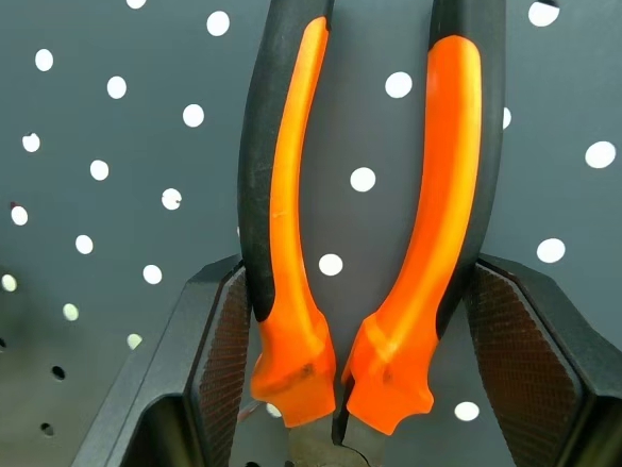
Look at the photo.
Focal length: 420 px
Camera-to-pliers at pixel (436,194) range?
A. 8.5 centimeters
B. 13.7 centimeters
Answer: A
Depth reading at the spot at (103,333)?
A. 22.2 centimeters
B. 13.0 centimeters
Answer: B
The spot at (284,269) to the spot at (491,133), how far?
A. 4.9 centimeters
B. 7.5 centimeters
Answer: A
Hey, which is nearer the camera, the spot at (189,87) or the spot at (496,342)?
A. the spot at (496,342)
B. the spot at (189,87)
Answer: A
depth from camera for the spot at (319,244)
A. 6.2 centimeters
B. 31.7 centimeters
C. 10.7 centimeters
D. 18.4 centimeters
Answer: C
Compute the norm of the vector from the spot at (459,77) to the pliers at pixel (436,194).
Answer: 2.3 centimeters
